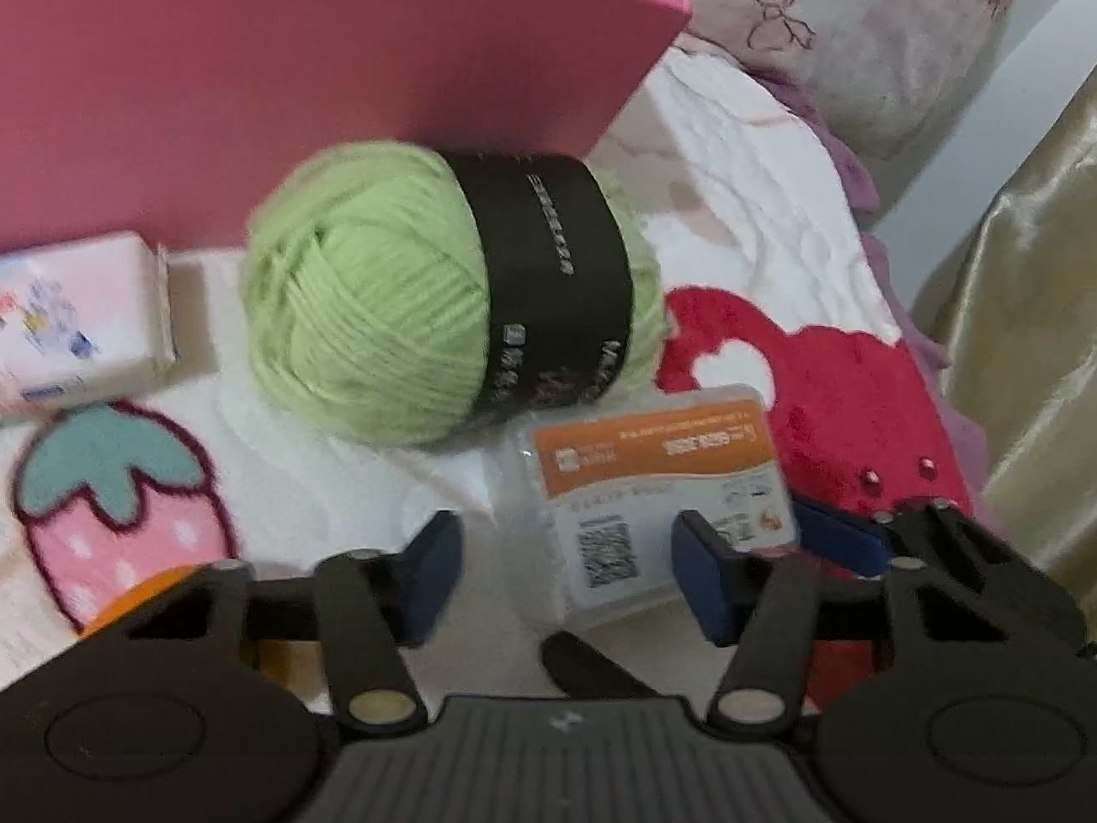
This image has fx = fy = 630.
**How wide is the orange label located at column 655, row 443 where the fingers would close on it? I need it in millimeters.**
around 18 mm

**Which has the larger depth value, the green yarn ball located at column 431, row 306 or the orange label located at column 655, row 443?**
the orange label

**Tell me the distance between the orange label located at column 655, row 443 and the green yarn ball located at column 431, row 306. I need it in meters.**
around 0.075 m

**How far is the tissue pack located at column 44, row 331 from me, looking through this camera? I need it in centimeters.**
around 12.3 cm

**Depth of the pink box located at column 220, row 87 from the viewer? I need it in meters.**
around 0.120 m

